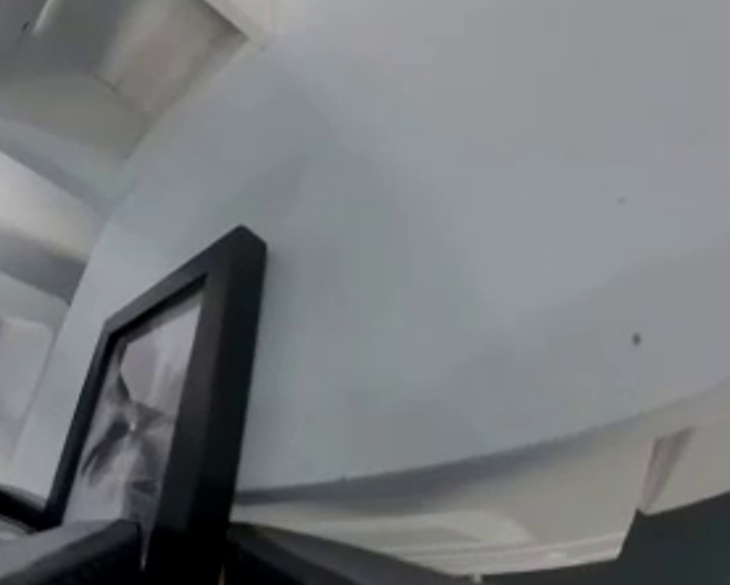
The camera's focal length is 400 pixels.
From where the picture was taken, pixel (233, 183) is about two hundred twenty-three millimetres away.
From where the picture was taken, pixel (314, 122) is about two hundred two millimetres away.
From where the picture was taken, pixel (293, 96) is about two hundred thirty-seven millimetres away.
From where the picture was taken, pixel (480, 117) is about one hundred thirty-seven millimetres away.
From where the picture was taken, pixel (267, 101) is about two hundred sixty-one millimetres away.
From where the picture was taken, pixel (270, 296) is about one hundred forty-six millimetres away.
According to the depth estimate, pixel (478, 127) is one hundred thirty-five millimetres from the camera.
